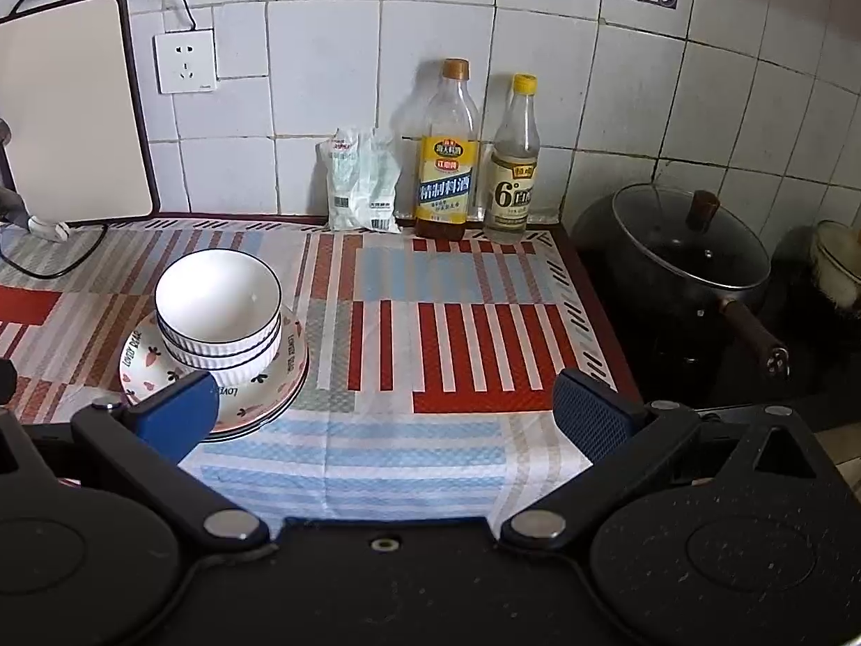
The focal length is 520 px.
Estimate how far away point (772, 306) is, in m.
0.728
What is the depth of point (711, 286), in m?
0.522
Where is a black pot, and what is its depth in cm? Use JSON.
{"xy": [680, 256], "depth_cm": 57.8}
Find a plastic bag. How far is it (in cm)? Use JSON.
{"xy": [359, 159], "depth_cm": 73.3}
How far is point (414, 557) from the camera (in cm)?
5.3
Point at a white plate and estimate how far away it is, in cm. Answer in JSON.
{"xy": [147, 366], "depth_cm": 50.3}
